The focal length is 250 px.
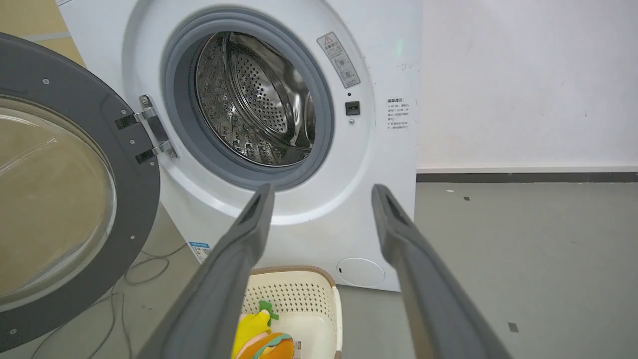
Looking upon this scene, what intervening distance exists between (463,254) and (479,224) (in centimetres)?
14.5

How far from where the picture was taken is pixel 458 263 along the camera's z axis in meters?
0.657

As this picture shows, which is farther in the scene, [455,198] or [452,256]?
[455,198]

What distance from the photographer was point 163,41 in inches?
15.89

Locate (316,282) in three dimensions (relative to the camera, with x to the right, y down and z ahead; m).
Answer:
(-0.002, 0.235, 0.545)

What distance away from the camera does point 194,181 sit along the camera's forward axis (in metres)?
0.577

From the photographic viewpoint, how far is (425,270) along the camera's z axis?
0.073 meters

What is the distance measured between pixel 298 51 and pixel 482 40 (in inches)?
24.93

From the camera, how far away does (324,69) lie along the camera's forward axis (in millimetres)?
366

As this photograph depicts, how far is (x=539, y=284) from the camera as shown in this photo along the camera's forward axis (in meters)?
0.563

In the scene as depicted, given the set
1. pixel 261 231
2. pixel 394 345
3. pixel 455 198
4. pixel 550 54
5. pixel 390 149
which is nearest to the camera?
pixel 261 231

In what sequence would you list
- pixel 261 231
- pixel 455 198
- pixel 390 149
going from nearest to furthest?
1. pixel 261 231
2. pixel 390 149
3. pixel 455 198

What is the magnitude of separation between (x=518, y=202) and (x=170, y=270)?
120.1cm

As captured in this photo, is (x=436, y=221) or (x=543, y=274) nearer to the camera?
(x=543, y=274)

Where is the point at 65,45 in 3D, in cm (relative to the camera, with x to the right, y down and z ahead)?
(-88.2, -46.4, 79.4)

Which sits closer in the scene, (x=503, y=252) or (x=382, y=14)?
(x=382, y=14)

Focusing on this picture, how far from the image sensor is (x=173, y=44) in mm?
400

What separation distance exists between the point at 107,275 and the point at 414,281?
1.921 feet

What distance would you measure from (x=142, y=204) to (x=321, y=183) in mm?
364

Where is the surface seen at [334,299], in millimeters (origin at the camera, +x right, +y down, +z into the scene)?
(32, 234, 465)

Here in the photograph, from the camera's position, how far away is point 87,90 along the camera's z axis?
38.5 centimetres

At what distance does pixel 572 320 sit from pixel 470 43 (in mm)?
736

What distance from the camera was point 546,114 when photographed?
0.742 metres
